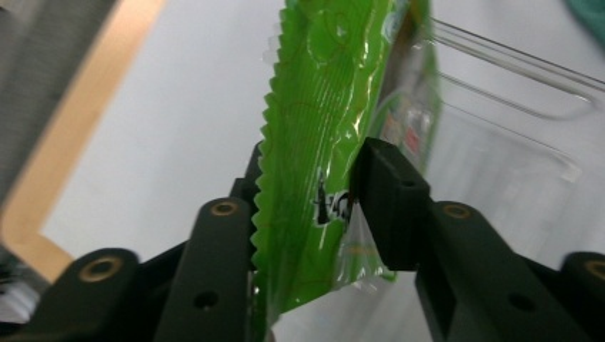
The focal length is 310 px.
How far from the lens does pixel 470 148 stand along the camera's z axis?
0.633 ft

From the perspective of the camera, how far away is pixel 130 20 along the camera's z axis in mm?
269

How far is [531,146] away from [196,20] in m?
0.252

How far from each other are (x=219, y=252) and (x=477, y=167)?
181mm

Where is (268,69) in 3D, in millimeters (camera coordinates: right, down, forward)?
(-23, -74, 225)

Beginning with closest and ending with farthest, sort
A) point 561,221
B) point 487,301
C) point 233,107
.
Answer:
point 487,301, point 561,221, point 233,107

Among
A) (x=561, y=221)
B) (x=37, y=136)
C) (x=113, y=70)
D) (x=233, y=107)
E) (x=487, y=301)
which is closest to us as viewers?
(x=487, y=301)

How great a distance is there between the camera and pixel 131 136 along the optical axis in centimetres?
24.1

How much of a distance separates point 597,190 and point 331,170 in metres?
0.184

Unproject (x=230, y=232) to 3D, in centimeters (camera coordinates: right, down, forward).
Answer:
(-1.6, 1.4, 6.8)

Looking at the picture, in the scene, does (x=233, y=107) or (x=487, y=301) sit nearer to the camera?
(x=487, y=301)

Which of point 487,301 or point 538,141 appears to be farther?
point 538,141

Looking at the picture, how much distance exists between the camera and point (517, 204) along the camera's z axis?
18.4cm

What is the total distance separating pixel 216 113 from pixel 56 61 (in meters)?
1.193

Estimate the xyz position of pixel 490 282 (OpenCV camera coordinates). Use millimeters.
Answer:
(35, 21, 57)

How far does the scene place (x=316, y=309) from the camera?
0.196 m

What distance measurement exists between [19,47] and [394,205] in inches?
59.61

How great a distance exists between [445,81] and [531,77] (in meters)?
0.050

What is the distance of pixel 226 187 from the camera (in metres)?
0.220

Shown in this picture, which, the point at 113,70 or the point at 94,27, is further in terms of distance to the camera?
the point at 94,27

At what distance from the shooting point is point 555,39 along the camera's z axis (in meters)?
0.191

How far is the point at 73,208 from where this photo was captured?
0.244 metres

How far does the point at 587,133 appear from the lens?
0.182 meters
